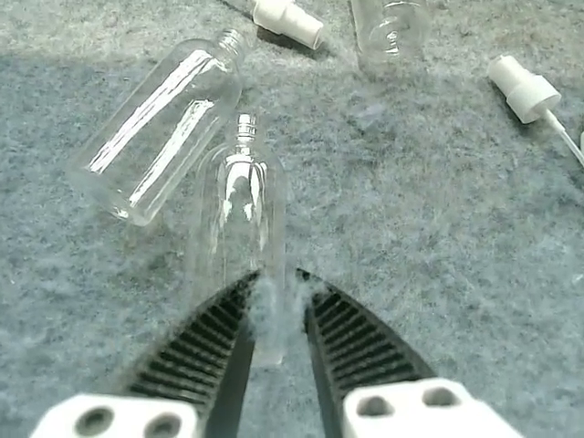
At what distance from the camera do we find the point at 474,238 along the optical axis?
0.699 feet

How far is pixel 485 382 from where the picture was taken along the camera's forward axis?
0.609ft

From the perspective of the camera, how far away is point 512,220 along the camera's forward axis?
21.9 cm

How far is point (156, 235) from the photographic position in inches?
7.82

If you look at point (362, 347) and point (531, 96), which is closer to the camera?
point (362, 347)

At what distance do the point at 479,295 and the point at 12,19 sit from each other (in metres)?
0.304

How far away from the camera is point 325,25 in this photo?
0.264 m

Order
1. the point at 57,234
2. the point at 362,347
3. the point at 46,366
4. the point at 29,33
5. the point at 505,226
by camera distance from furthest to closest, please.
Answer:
the point at 29,33, the point at 505,226, the point at 57,234, the point at 46,366, the point at 362,347

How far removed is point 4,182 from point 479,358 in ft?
0.793

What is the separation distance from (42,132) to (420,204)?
0.660ft

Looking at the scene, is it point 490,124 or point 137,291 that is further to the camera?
point 490,124

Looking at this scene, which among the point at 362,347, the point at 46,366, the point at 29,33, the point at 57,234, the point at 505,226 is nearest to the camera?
the point at 362,347

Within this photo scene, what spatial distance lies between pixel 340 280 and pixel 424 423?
0.419 feet

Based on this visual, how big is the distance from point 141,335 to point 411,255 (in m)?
0.133

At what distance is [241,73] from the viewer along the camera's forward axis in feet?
0.793

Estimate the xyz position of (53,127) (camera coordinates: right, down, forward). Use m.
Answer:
(-0.125, -0.048, 0.217)

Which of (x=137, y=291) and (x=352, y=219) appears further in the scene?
(x=352, y=219)

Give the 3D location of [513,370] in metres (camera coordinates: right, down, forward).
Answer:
(0.101, 0.069, 0.189)

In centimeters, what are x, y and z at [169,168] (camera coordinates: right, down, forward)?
(-5.7, -2.3, 19.0)

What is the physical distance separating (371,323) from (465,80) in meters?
0.207

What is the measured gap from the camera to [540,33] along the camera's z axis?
0.278m

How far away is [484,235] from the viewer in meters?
0.214

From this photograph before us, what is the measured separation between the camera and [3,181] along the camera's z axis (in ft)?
0.665
